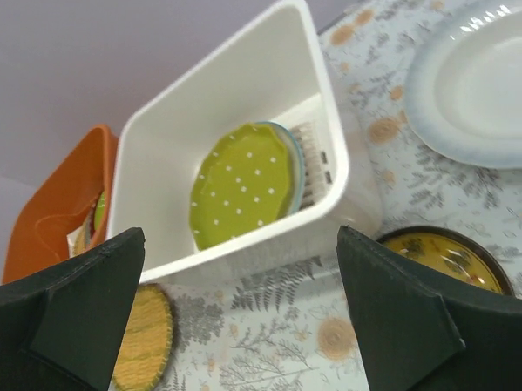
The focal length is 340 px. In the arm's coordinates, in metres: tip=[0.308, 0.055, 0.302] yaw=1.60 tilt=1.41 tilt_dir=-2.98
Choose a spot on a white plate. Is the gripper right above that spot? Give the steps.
White plate: at (463, 97)
Where the gripper would land: (424, 313)
Offset right in the image ≈ 0.096 m
Offset up in the image ≈ 0.219 m
Image right, in the arm's axes = (cos(yaw), sin(yaw)) = (cos(1.60), sin(1.60)) = (-0.029, 1.000)
Image up, in the arm's axes = (-sin(yaw), cos(yaw)) = (-1.000, -0.029)
Move = offset right × image right + offset up × image up = 0.096 × (-0.029, 1.000) + 0.219 × (-1.000, -0.029) = (-0.222, 0.090) m
New position = tip + move = (0.308, 0.055) + (-0.222, 0.090) = (0.086, 0.145) m
Length of the move = √((-0.222)² + 0.090²) = 0.240 m
Lined up (within 0.02 m)? 0.240 ≥ 0.02, so no
